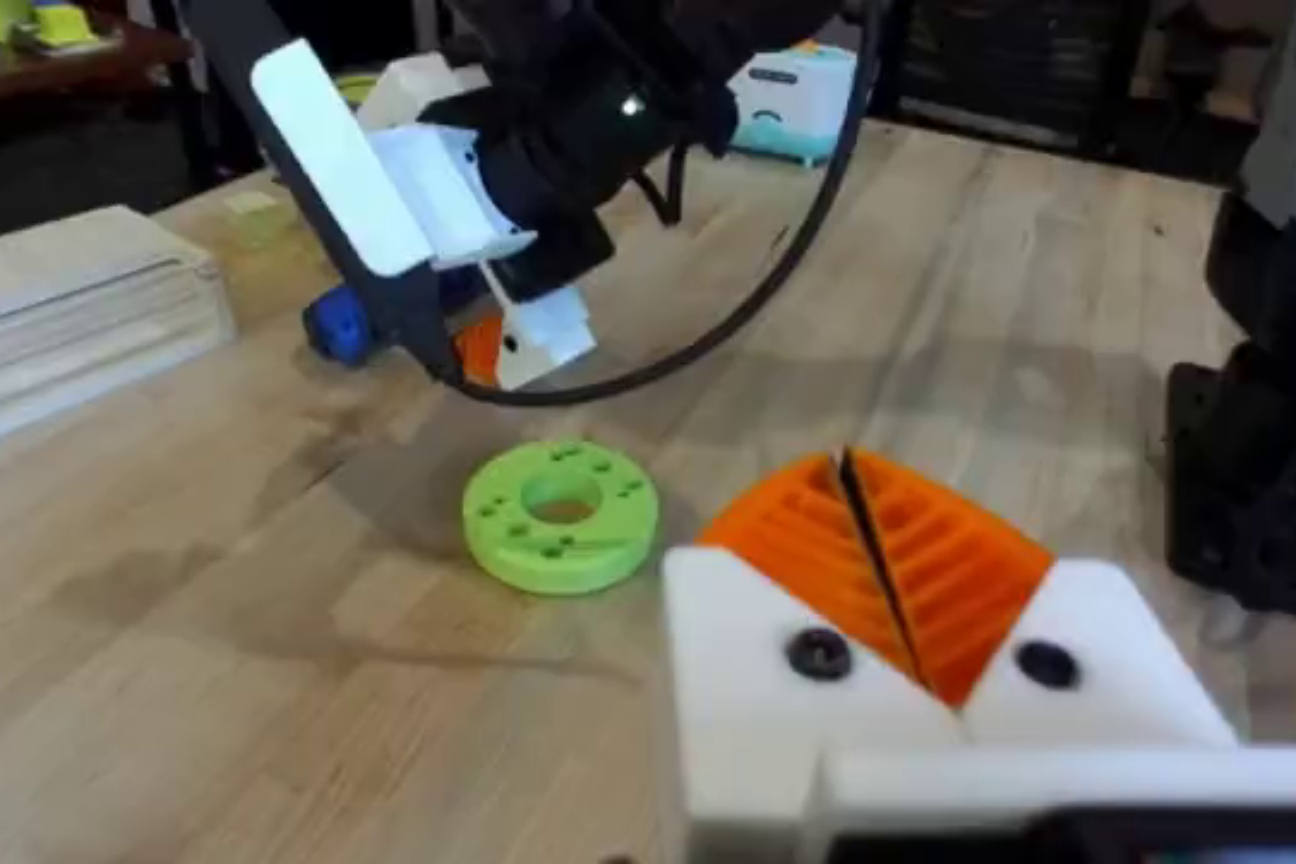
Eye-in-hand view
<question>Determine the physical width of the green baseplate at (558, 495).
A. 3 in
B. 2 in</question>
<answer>A</answer>
